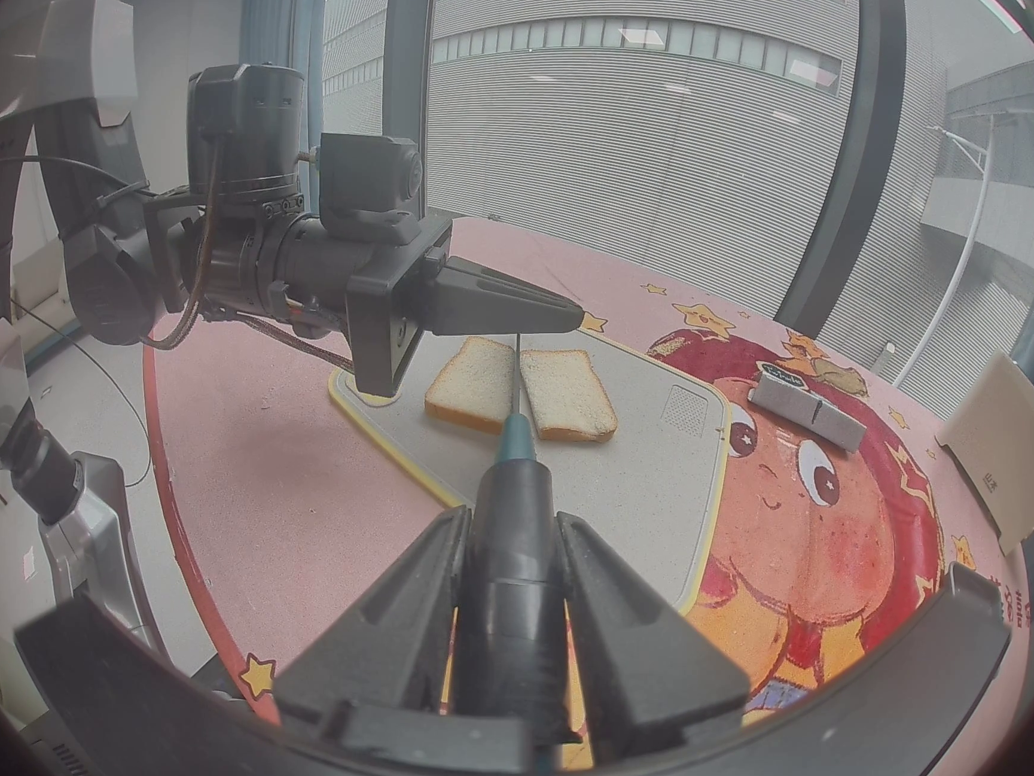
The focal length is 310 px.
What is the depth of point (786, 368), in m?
0.282
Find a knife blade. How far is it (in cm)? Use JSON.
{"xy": [517, 371], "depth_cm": 20.8}
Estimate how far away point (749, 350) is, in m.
0.303
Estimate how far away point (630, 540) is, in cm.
13.4
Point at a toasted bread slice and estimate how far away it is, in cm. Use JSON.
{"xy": [472, 384], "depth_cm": 19.8}
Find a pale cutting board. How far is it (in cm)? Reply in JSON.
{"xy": [659, 456], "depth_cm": 17.8}
